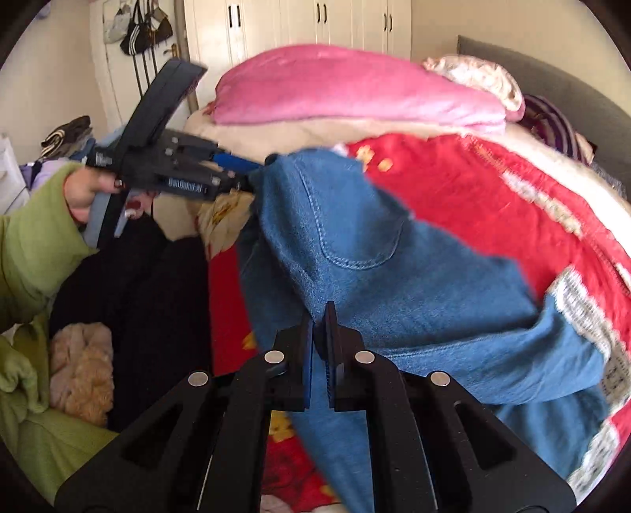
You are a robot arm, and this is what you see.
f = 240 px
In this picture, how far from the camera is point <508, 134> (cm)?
70 cm
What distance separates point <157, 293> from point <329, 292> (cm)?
21 cm
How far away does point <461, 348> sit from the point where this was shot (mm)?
117 mm
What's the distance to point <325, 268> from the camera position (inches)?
6 in
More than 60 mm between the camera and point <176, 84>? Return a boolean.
True
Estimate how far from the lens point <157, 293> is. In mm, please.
231 mm
